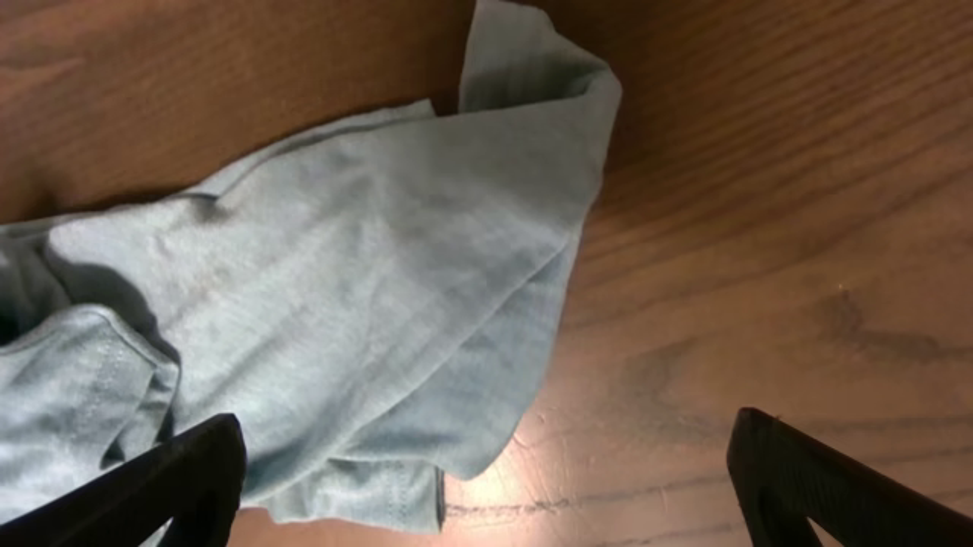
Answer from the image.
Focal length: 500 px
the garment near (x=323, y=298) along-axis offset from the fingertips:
4 inches
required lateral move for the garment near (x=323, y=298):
Left
